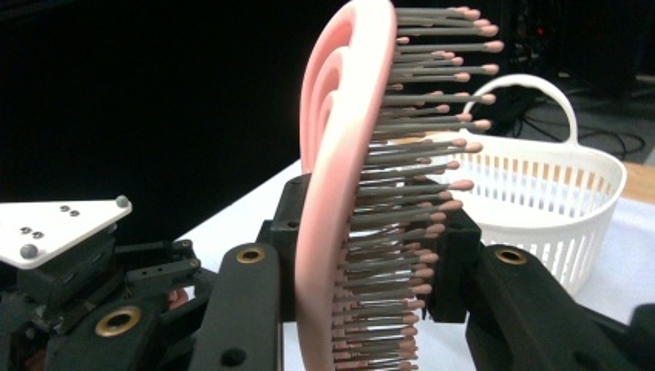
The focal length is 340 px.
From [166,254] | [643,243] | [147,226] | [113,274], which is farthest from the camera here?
[147,226]

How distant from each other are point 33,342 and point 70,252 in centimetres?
4.9

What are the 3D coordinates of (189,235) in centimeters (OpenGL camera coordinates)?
(-19.3, -7.1, -46.9)

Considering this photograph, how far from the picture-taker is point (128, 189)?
977mm

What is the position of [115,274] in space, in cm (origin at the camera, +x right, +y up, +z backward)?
(-13.8, -5.8, -21.8)

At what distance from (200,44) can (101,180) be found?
482 mm

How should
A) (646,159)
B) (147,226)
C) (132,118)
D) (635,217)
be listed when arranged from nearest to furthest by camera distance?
(635,217) → (132,118) → (147,226) → (646,159)

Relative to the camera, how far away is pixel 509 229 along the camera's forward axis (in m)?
0.219

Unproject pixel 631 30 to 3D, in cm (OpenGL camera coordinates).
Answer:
(115.8, 59.0, -127.5)

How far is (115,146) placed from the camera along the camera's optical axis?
0.921 meters

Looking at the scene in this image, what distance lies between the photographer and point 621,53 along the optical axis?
1328mm

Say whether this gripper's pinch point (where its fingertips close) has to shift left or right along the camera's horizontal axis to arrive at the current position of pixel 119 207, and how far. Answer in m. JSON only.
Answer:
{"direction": "left", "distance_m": 0.133}

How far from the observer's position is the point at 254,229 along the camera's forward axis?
44.7 centimetres

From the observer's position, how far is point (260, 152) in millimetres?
1268

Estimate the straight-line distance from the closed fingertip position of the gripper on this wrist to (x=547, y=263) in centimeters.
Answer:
19.4

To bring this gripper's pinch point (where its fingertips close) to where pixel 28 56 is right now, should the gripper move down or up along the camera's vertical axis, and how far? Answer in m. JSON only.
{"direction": "up", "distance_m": 0.301}

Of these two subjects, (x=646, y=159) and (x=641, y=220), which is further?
(x=646, y=159)

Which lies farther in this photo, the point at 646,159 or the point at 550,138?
the point at 550,138

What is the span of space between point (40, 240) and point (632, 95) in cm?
225.7

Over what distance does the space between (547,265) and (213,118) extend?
1.044 m

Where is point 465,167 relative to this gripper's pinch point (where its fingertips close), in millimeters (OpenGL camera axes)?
(131, 24, -226)

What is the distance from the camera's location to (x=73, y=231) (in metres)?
0.181

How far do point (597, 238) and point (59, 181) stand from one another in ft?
3.538

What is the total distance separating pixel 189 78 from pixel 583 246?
3.419 feet

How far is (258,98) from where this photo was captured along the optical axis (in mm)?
1186

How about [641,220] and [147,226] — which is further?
[147,226]

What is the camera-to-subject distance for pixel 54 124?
2.701 feet
